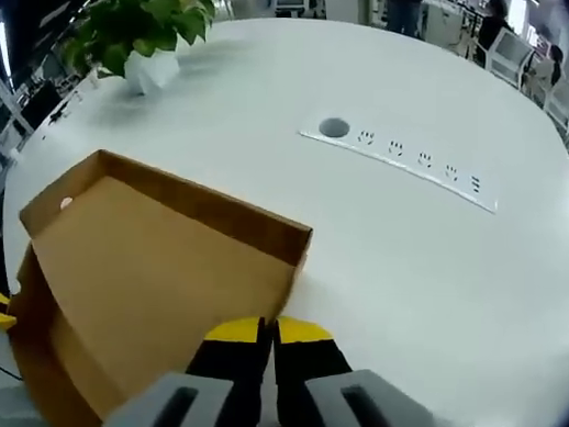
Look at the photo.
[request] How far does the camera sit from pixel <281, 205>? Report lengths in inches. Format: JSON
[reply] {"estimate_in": 9.7}
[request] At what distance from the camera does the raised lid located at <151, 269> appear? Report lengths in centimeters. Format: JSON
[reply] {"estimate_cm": 16.2}
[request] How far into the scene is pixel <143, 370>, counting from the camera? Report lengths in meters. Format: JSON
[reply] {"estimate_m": 0.106}
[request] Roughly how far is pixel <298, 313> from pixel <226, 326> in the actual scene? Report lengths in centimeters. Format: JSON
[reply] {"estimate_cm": 11.2}
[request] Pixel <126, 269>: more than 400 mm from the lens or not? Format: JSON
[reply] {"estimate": false}
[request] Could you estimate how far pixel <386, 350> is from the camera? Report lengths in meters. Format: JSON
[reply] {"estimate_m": 0.164}
